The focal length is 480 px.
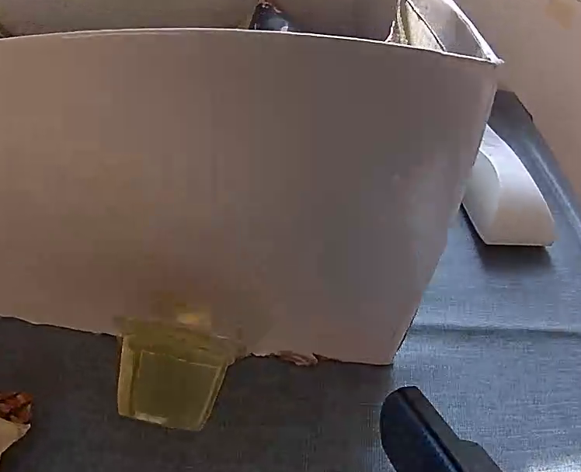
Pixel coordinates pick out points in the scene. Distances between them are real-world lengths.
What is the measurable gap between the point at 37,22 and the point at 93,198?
23.1cm

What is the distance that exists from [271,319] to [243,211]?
0.156ft

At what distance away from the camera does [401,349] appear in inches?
7.24

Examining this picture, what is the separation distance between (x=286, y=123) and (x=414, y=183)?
0.04 metres

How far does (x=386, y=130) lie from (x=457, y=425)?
11.5 cm

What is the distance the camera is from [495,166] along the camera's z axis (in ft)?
0.78

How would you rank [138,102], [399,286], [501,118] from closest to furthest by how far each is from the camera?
[138,102] < [399,286] < [501,118]

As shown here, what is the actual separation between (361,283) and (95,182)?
83 mm

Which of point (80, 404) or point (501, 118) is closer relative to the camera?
point (80, 404)

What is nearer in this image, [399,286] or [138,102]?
[138,102]

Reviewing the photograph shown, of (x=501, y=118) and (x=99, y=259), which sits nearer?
(x=99, y=259)

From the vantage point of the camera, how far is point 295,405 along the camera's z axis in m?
0.16

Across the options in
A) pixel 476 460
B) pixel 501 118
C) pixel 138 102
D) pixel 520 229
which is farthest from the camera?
pixel 501 118

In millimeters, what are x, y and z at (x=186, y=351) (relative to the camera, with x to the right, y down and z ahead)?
(-32, 36, 142)

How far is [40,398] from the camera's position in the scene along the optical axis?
0.15 m

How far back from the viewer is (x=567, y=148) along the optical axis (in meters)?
0.42

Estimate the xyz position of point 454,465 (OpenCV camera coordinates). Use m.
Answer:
(0.034, 0.043, 0.082)

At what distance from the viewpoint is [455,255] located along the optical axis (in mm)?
224

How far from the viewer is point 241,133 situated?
0.361ft

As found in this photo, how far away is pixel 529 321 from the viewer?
19.9 centimetres

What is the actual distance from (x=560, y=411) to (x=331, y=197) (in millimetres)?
139

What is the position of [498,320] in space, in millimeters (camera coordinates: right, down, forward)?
(95, 36, 198)

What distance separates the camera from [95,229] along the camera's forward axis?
0.434ft
